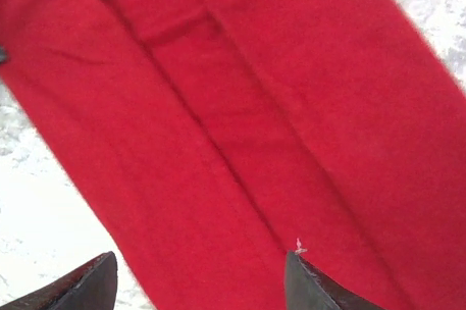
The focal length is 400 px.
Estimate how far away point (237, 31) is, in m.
0.287
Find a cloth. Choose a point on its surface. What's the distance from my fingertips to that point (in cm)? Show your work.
Where the fingertips would meet: pixel (198, 263), depth: about 14.9 cm
Cloth: pixel (236, 115), depth: about 29.3 cm
Ahead = object depth - fingertip depth = 29.3 - 14.9 = 14.4 cm
Right of the fingertips: about 2.2 cm
Down from the fingertips: about -9.0 cm
Total distance = sqrt(ahead^2 + right^2 + down^2) = sqrt(14.4^2 + 2.2^2 + (-9.0)^2) = 17.1 cm
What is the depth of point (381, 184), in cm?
28.0
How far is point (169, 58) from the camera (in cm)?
29.7
